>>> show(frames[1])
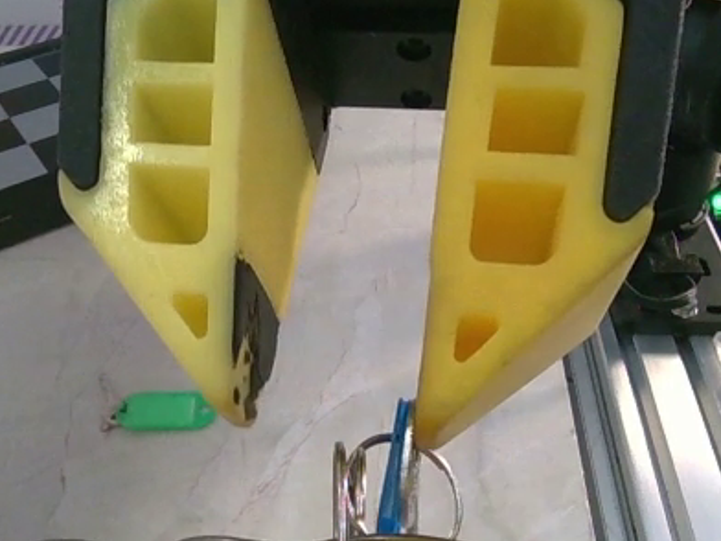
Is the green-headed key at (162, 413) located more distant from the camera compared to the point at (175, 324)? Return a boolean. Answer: True
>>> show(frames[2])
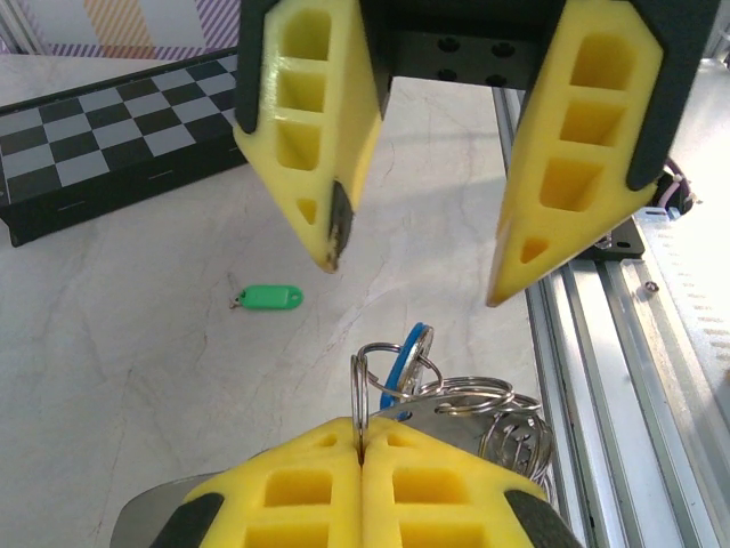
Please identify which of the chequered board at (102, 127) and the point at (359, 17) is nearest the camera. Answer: The point at (359, 17)
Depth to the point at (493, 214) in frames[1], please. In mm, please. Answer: 92 millimeters
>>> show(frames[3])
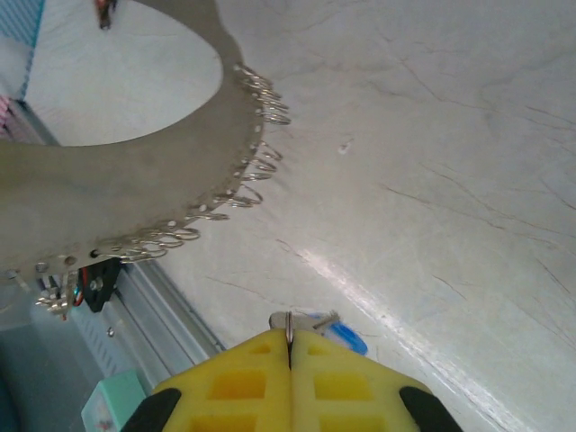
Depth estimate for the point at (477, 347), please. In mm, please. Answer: 160 millimeters
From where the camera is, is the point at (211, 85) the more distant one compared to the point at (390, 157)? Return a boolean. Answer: True
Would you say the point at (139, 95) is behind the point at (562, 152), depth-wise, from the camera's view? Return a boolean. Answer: True
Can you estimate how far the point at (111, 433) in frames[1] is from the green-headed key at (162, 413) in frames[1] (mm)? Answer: 26 millimeters
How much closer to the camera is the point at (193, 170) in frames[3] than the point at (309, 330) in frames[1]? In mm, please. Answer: 222 millimeters
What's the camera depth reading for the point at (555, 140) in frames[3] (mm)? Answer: 144 millimeters
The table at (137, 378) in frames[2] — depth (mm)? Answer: 305 millimeters
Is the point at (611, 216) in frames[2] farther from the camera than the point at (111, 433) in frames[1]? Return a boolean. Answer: False
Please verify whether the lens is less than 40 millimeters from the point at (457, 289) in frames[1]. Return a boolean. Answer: False
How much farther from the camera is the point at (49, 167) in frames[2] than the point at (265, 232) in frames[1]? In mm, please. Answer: 292 millimeters
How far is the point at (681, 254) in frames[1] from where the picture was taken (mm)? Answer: 414 millimeters
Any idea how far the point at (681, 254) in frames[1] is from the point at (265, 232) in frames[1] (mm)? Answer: 365 millimeters
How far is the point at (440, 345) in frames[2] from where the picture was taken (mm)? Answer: 318 millimeters
